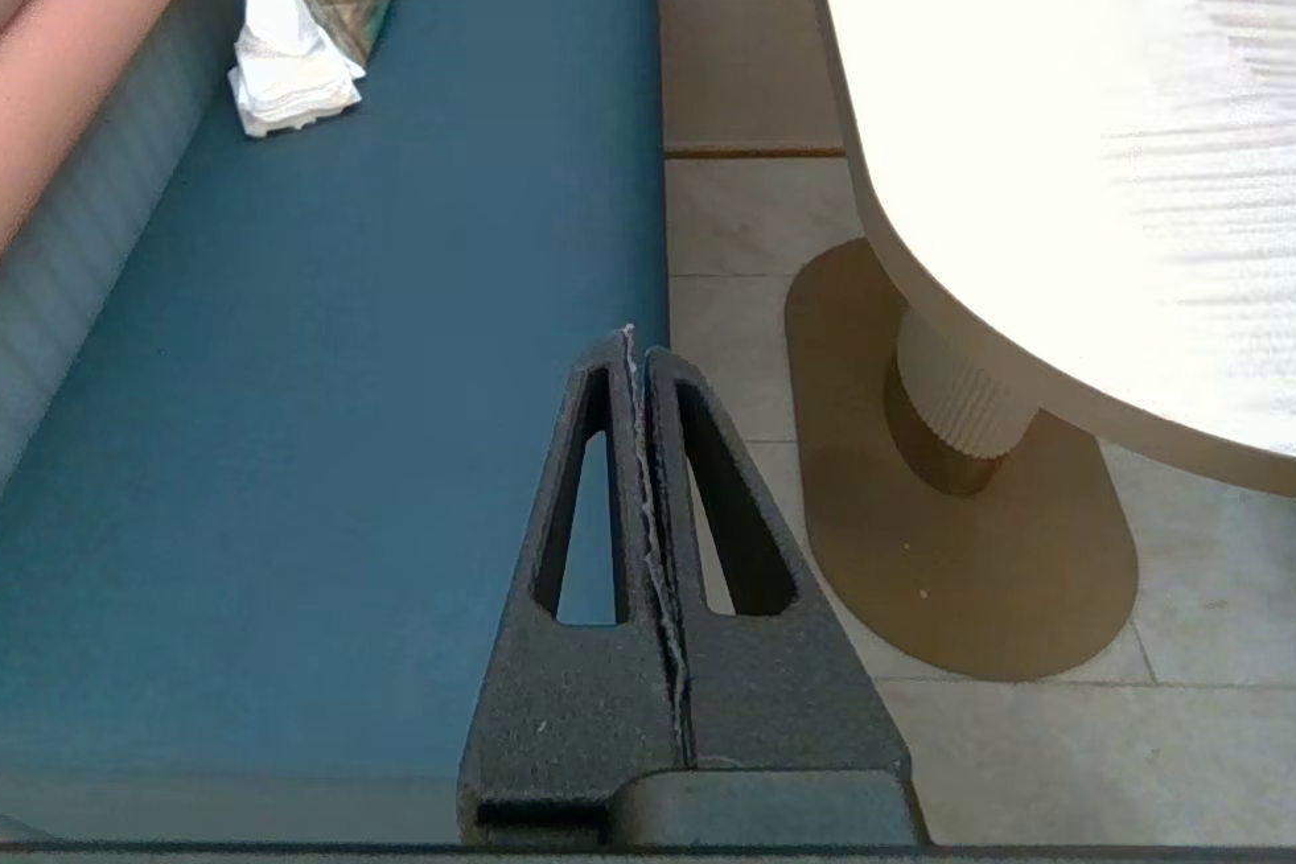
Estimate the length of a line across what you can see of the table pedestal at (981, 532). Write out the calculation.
Physical span ≈ 51.5 cm
Edge pixels: (792, 370), (1109, 642)
Span in the image = sqrt((1109 - 792)^2 + (642 - 370)^2) = 418 px
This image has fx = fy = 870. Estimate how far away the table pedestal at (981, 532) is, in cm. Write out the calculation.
Distance from the camera = focal length * physical span / span in the image = 870 * 51.5 / 418 = 107.2 cm
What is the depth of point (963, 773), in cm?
93.1
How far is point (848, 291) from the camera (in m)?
1.363
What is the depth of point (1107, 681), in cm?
98.2
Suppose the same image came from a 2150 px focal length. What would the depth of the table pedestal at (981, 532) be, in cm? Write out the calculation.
Distance from the camera = focal length * physical span / span in the image = 2150 * 51.5 / 418 = 264.9 cm
